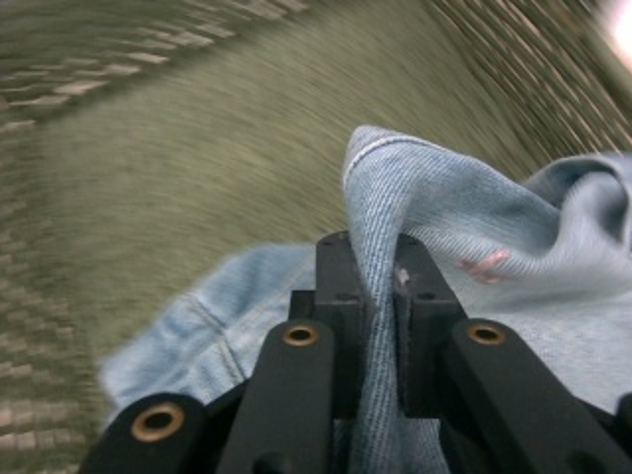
- Depth comparison between the point at (395, 409) and the point at (575, 271): which is farther?
- The point at (575, 271).
- At what distance from the camera does the point at (149, 147) appear? No need to be exact.
- 25 cm.
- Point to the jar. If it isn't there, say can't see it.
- can't see it
